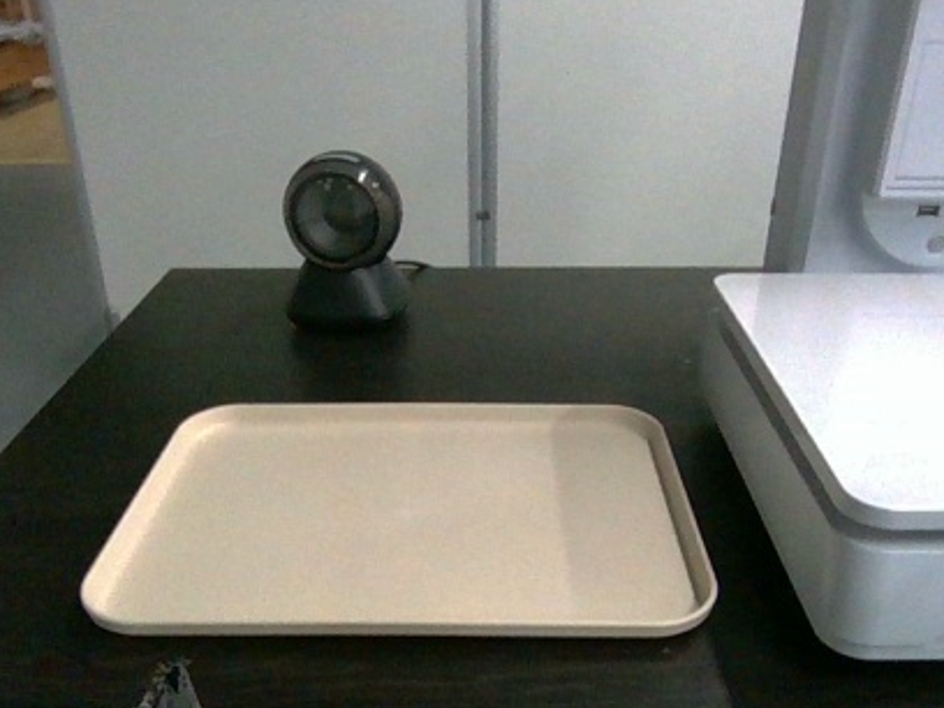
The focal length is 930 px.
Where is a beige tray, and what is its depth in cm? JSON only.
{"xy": [410, 517], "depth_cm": 51.4}
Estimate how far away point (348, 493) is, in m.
0.53
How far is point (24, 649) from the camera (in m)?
0.42
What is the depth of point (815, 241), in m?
0.67
